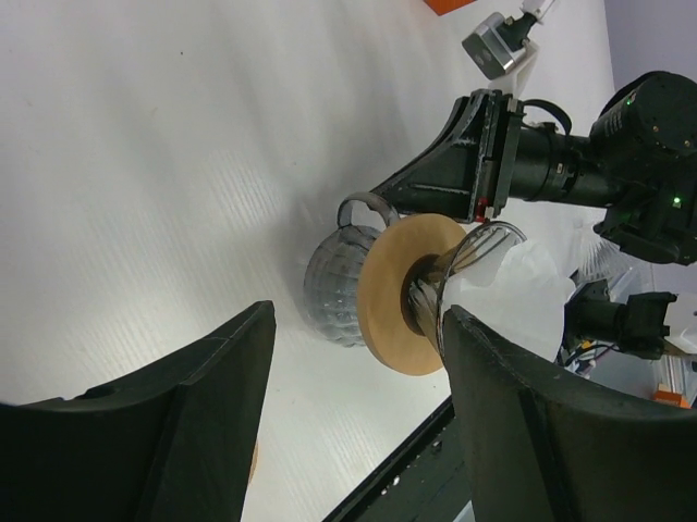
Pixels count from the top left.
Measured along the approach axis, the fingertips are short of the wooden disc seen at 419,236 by 122 mm.
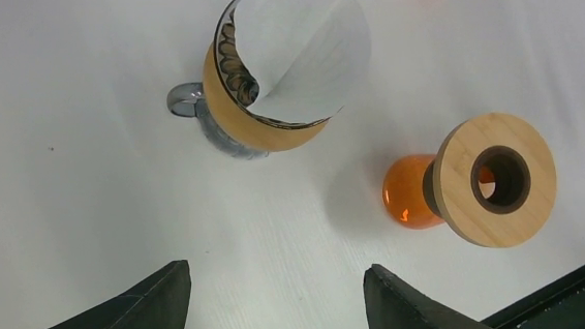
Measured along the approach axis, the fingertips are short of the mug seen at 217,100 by 192 mm.
